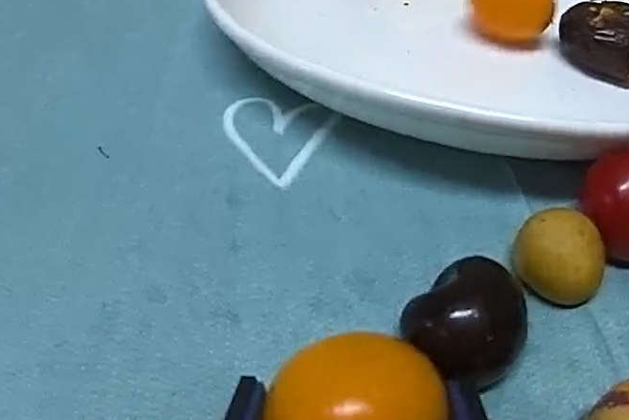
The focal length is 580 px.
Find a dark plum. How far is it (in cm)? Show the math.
Pixel: (468, 316)
Edge pixels: (432, 283), (514, 359)
Span in the image = √((514 − 432)² + (359 − 283)²) = 112 px
Physical span ≈ 2.7 cm
Depth = focal length × physical span / span in the image = 580 × 2.7 / 112 = 14.0 cm
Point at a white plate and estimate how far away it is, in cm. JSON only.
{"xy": [316, 20], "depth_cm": 25.2}
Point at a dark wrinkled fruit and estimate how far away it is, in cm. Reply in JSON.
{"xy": [607, 41], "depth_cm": 21.9}
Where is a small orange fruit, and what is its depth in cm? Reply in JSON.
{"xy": [510, 1], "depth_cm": 22.2}
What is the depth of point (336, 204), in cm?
18.0
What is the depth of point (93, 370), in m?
0.14
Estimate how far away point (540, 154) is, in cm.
17.6
